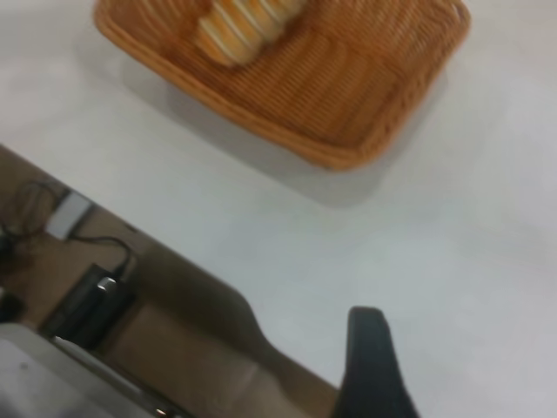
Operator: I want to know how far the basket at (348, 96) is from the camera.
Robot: Approximately 51.2 centimeters.
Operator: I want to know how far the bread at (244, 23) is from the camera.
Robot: Approximately 48.9 centimeters.
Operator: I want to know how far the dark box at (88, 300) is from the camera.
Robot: Approximately 122.4 centimeters.
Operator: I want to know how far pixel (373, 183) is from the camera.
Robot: Approximately 49.4 centimeters.
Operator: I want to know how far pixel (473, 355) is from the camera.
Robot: Approximately 44.0 centimeters.
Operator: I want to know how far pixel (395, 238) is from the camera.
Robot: Approximately 47.5 centimeters.
